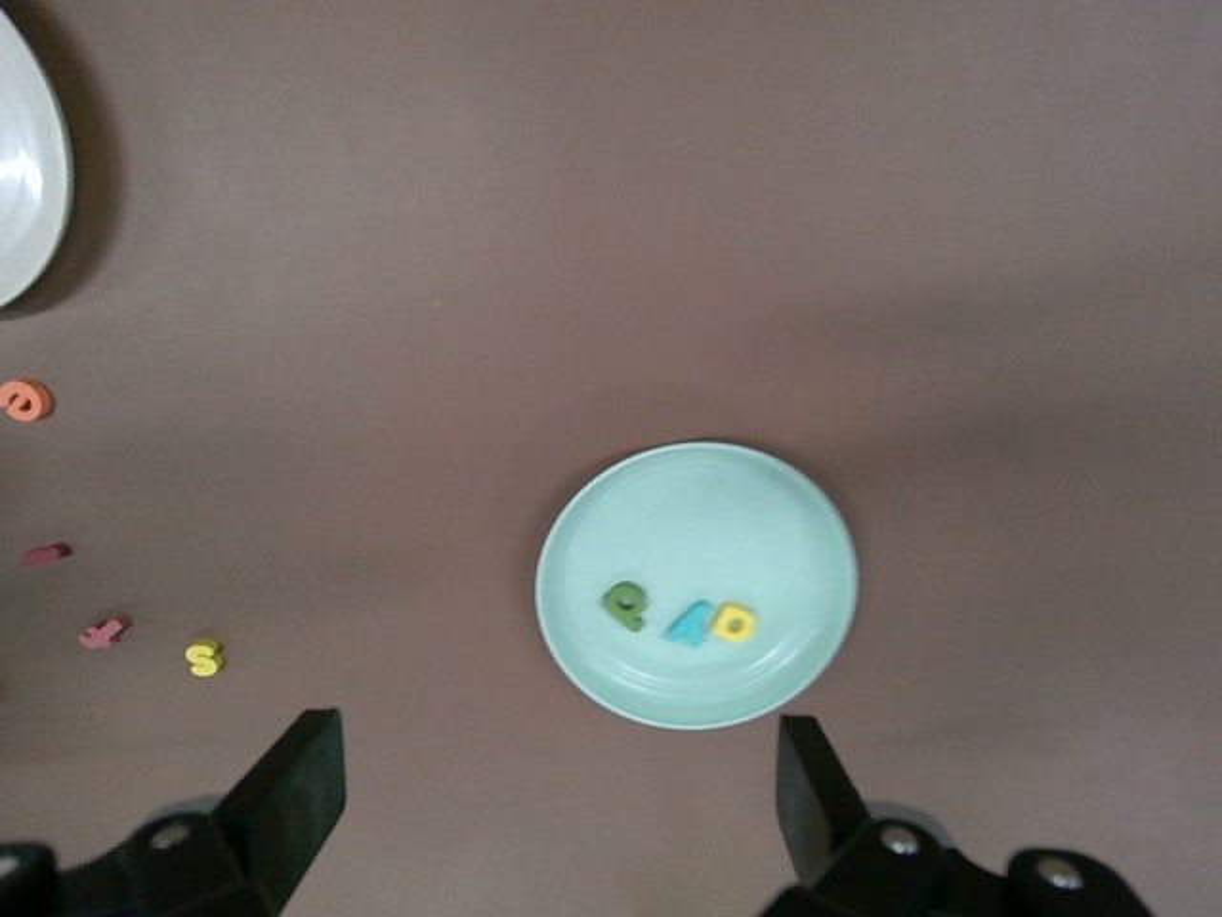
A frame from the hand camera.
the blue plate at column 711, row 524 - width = 20 cm.
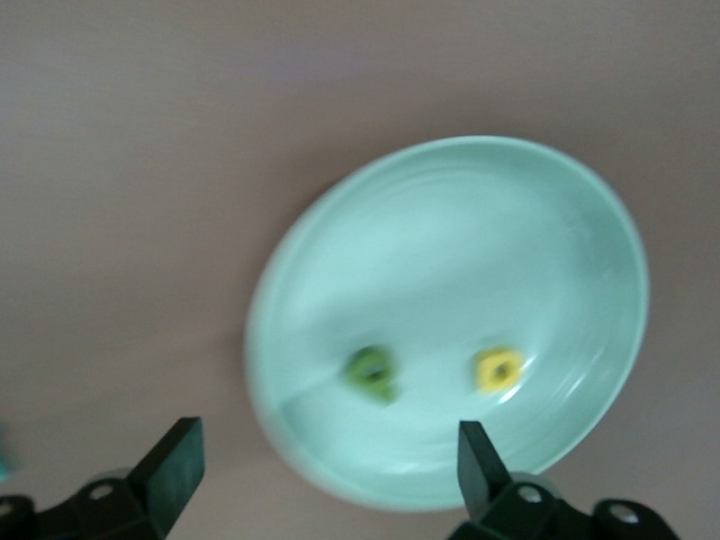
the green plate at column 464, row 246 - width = 21 cm.
